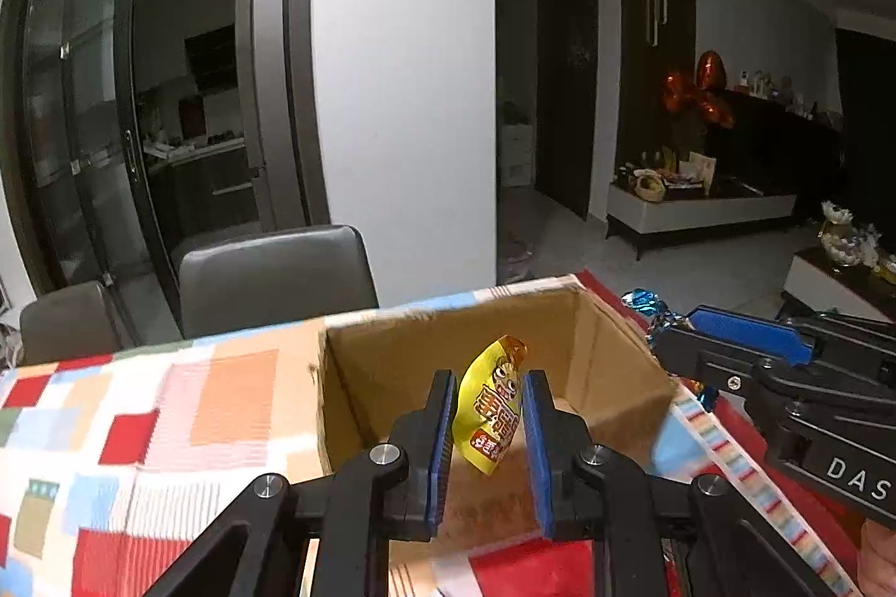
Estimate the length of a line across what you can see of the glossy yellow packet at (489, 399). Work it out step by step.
Physical size ~ 4.4 cm
Opposite edges: (478, 470), (500, 336)
Apparent size = sqrt((500 - 478)**2 + (470 - 336)**2) = 136 px
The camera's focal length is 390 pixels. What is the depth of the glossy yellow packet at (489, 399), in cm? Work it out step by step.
Depth = focal length * physical size / apparent size = 390 * 4.4 / 136 = 12.6 cm
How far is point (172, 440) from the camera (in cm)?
33.3
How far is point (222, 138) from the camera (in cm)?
259.7
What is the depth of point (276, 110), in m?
1.116
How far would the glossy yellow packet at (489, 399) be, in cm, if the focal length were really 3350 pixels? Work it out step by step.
Depth = focal length * physical size / apparent size = 3350 * 4.4 / 136 = 108.4 cm
